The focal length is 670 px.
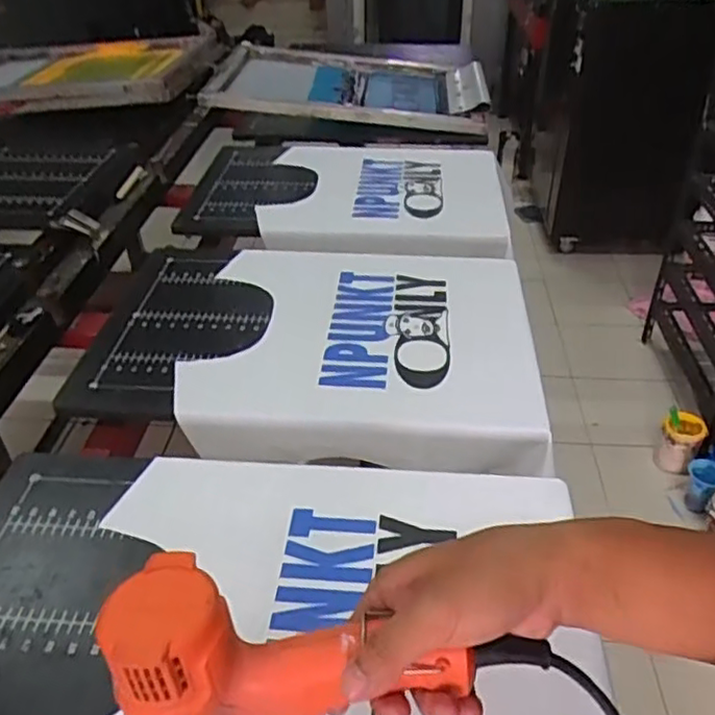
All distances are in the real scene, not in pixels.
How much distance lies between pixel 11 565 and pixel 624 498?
1824 millimetres

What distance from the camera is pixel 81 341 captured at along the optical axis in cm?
96.5

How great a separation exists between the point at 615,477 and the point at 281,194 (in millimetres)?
1350

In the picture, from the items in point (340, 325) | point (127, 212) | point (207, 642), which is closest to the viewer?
point (207, 642)

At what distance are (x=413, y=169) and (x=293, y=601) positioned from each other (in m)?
1.06

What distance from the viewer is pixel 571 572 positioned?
0.33m

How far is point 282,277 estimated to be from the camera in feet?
3.47

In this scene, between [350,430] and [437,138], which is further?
[437,138]

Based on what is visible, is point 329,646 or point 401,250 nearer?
point 329,646

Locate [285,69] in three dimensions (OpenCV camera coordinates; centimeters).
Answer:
(-21.6, -85.8, 198.8)

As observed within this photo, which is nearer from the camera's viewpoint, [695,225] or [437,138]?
[437,138]

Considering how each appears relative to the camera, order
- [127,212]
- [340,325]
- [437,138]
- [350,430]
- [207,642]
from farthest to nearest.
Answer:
[437,138], [127,212], [340,325], [350,430], [207,642]

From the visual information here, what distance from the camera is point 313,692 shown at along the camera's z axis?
1.117 ft

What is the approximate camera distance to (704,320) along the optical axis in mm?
2365

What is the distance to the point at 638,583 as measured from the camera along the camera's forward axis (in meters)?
0.33

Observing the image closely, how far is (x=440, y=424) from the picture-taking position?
787mm

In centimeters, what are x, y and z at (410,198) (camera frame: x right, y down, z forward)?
(10.3, -31.2, 131.3)

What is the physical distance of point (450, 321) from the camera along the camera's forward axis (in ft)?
3.14

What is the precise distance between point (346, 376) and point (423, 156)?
83.4 centimetres

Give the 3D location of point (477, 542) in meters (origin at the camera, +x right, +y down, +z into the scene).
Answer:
(0.061, 0.094, 0.340)

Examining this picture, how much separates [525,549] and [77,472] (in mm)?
565

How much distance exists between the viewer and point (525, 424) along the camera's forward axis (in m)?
0.79

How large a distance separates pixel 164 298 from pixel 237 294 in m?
0.11
